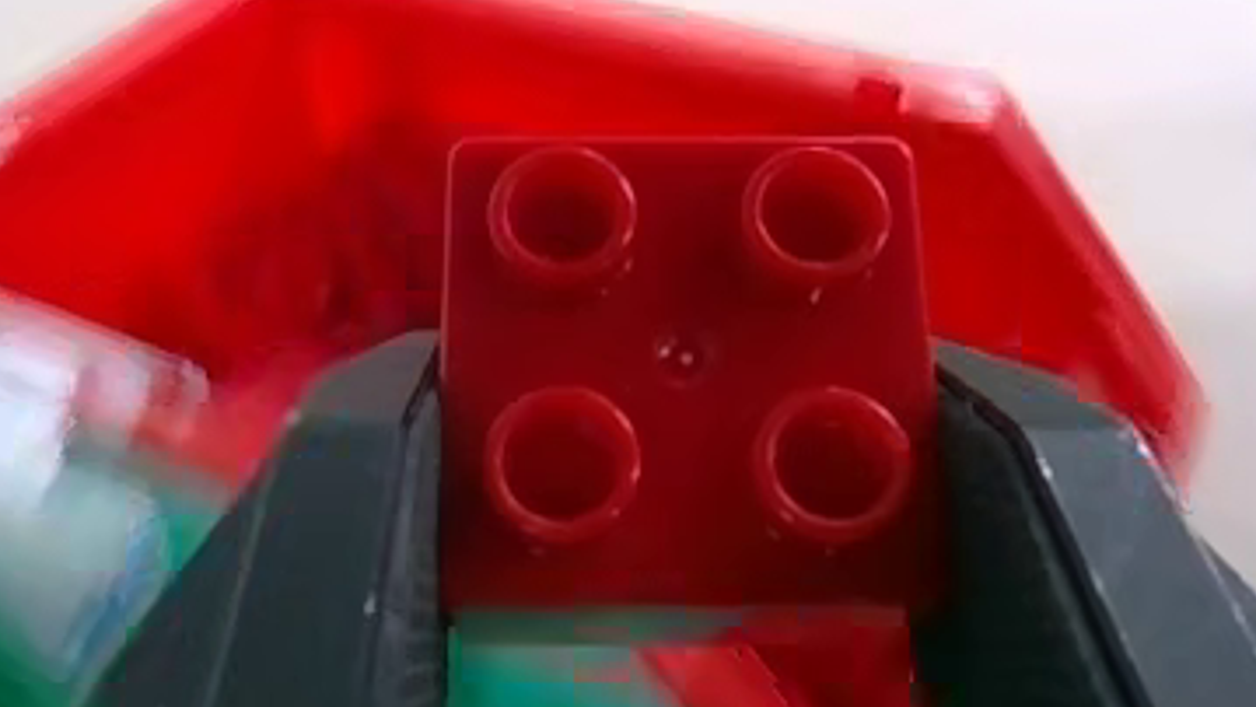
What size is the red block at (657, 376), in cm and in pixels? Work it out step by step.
Real size ≈ 3.2 cm
Edge pixels: (442, 376), (928, 376)
Size in pixels = 928 − 442 = 486 px
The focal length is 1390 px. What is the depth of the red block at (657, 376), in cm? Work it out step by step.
Depth = focal length × real size / size in pixels = 1390 × 3.2 / 486 = 9.2 cm
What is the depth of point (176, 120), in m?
0.253
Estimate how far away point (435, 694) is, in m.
0.081
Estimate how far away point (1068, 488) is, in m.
0.074
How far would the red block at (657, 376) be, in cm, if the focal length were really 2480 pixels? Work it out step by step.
Depth = focal length × real size / size in pixels = 2480 × 3.2 / 486 = 16.3 cm
